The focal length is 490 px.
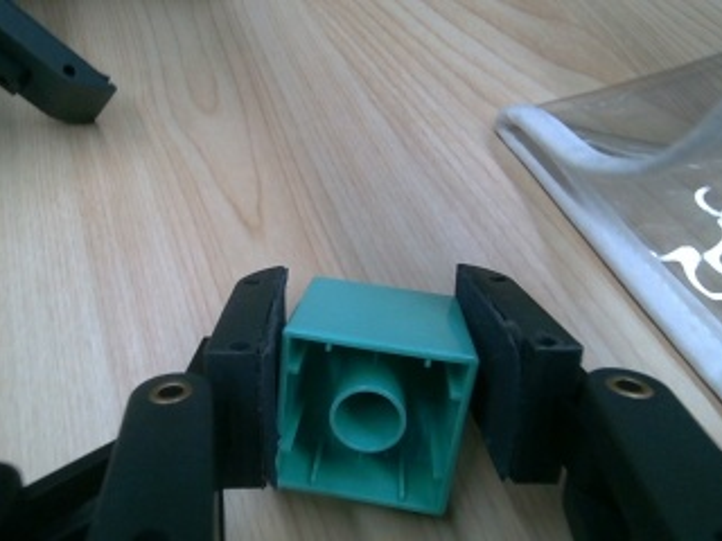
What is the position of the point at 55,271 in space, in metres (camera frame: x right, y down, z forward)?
(-0.076, 0.000, 0.117)

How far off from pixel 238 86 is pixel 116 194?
0.176 feet

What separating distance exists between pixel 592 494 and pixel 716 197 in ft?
0.350

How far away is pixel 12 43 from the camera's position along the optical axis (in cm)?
11.6

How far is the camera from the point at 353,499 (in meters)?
0.073

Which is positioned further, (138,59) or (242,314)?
(138,59)

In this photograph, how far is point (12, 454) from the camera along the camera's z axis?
0.095 m

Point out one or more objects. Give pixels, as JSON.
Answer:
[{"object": "teal toy brick", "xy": [373, 395]}]

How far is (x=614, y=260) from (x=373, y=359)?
76 mm

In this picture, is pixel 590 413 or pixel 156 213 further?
pixel 156 213

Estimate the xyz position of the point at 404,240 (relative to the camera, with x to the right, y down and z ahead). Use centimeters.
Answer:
(1.1, -0.8, 12.7)

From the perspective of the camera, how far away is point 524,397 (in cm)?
6.9

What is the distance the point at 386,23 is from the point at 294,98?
51mm

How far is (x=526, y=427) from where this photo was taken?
0.071 metres

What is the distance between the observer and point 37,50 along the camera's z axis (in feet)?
0.386

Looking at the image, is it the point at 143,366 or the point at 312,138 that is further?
the point at 312,138

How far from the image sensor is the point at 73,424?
9.9cm

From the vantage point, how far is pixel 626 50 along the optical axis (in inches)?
6.77
